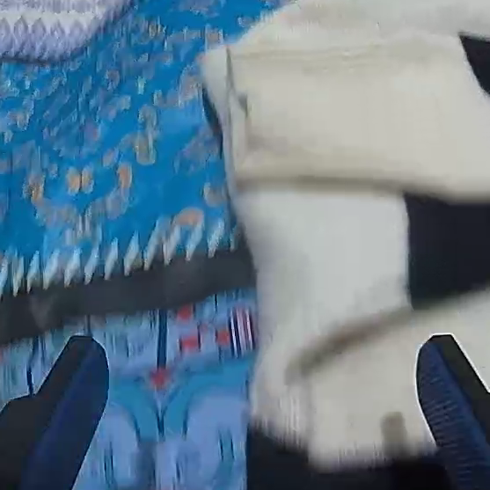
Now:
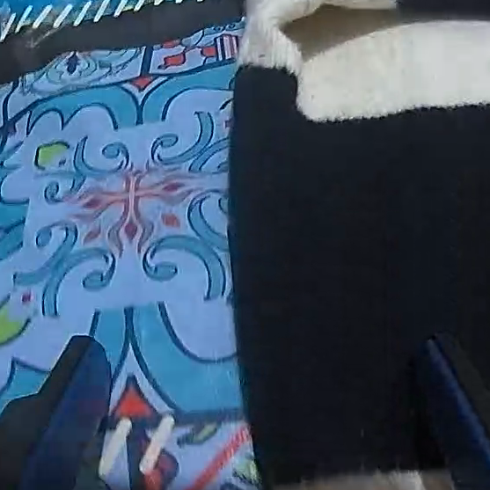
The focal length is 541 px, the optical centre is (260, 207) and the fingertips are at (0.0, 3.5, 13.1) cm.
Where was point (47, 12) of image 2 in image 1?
[56, 263]
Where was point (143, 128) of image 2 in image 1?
[166, 443]
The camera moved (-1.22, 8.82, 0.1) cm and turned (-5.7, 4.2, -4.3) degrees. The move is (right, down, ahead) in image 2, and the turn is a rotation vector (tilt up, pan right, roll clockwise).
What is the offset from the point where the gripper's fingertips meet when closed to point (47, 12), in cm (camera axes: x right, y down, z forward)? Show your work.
In image 1: (56, 263)
Lens distortion: too large to triangulate
Depth by eye: about 23.5 cm
Right of the camera: about -10.3 cm
Down from the camera: about -9.4 cm
Offset = (right, down, depth) - fingertips = (-10.3, -9.4, 23.5) - (0.0, 3.5, 13.1) = (-10.3, -12.9, 10.4) cm
Would the fingertips close on that exact spot? no
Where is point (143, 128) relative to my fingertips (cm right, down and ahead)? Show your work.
In image 1: (166, 443)
Lens distortion: too large to triangulate
Depth by eye: about 17.7 cm
Right of the camera = (x - centre x) * depth / focal length = (143 - 260) * 17.7 / 541 = -3.8 cm
Down from the camera = (y - centre y) * depth / focal length = (128 - 207) * 17.7 / 541 = -2.6 cm
Offset = (right, down, depth) - fingertips = (-3.8, -2.6, 17.7) - (0.0, 3.5, 13.1) = (-3.8, -6.1, 4.6) cm
Would the fingertips close on that exact spot? no
